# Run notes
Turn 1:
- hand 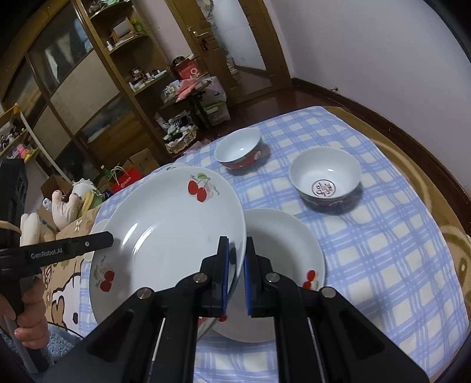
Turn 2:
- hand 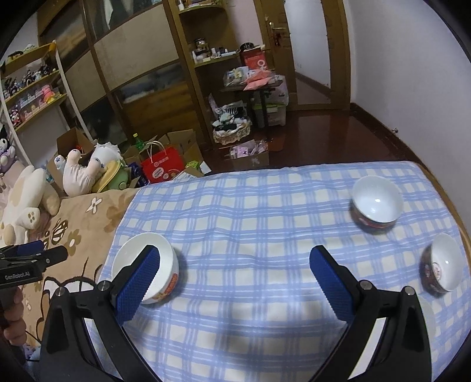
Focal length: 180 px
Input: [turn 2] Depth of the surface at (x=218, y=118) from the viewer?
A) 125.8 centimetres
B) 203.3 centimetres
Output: A) 125.8 centimetres
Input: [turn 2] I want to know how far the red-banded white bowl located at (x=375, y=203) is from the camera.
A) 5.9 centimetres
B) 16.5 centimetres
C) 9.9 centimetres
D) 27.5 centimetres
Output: D) 27.5 centimetres
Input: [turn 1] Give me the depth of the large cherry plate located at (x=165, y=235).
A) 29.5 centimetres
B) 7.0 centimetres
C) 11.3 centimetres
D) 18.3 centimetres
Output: D) 18.3 centimetres
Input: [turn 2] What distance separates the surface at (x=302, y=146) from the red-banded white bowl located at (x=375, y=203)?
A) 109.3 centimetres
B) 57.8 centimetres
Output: A) 109.3 centimetres
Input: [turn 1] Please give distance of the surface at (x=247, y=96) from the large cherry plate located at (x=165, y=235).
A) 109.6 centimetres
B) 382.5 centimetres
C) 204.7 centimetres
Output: C) 204.7 centimetres
